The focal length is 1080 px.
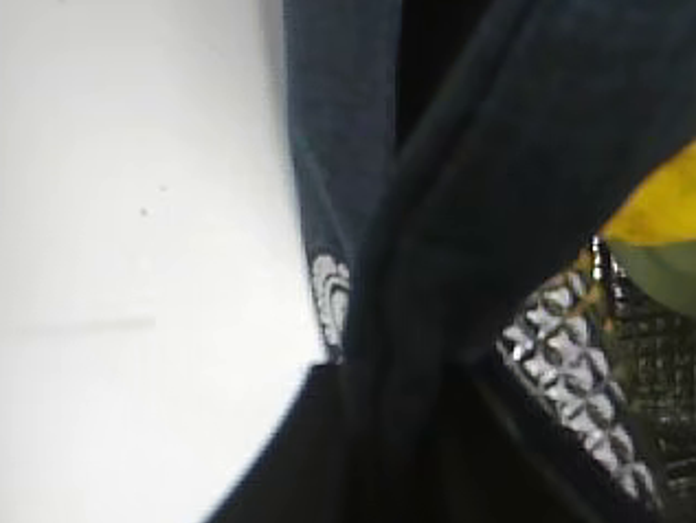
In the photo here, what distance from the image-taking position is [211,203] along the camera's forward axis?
0.889ft

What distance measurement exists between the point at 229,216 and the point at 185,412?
0.173 feet

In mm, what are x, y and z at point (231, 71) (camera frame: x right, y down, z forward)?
(-29, -47, 262)

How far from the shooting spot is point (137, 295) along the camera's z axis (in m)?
0.277

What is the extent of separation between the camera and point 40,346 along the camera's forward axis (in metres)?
0.279

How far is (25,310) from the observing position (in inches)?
10.89

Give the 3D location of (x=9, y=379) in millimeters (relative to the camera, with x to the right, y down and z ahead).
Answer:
(-85, 29, 281)

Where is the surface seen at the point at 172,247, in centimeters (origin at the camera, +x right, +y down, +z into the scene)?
(-4.4, -0.4, 27.4)

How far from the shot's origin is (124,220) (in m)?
0.272

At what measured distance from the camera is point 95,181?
0.269 metres

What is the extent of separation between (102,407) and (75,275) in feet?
0.116

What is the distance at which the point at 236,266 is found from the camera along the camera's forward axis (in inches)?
10.84

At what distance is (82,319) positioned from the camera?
278 mm

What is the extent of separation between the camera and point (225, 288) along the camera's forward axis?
27.7cm
